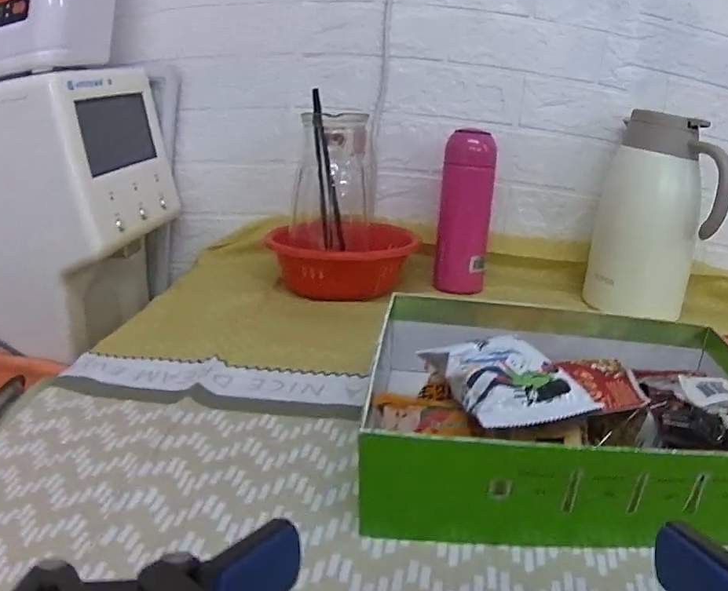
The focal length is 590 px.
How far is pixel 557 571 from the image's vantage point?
0.894 feet

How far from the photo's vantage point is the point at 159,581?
84 mm

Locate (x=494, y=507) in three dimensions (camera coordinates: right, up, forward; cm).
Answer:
(6.6, -11.0, 28.5)

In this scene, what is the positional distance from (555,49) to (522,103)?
8.7 cm

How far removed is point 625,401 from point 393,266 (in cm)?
36.6

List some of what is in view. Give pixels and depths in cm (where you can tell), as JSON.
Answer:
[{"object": "white packet", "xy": [516, 385], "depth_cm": 32.4}, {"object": "orange-red bowl", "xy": [343, 260], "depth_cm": 62.9}, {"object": "pink bottle", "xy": [465, 213], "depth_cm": 69.1}, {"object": "glass carafe", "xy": [333, 165]}, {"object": "green cardboard box", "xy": [587, 503], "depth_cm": 27.7}, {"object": "cream jug", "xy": [657, 217], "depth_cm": 62.1}]

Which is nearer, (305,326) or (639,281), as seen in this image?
(305,326)

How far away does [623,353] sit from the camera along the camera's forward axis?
46.3 cm

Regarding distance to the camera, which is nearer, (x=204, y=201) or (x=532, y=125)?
(x=532, y=125)

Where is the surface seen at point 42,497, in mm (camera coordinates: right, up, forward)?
(-216, -118, 322)

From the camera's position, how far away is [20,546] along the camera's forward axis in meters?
0.279

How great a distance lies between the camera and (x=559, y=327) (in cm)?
46.4

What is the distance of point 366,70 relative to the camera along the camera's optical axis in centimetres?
74.2

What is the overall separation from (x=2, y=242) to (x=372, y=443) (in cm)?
59.1

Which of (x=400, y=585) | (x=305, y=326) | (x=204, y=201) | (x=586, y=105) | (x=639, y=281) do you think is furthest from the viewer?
(x=204, y=201)

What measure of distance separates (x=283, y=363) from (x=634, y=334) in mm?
303

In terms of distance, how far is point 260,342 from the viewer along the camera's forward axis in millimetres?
549

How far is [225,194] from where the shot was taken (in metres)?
0.823
